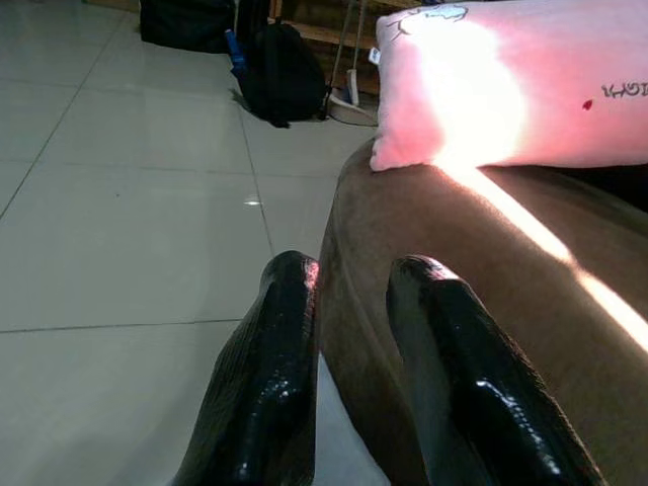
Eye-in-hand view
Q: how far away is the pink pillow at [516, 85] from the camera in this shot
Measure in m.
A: 0.449 meters.
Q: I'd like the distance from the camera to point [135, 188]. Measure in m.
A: 1.051 meters.
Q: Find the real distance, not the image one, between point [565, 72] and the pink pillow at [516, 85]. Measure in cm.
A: 5.1 centimeters.
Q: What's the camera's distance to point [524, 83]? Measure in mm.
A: 448 millimeters.
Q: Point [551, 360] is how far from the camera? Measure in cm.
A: 28.8 centimeters.
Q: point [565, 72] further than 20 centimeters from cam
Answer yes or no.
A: Yes.
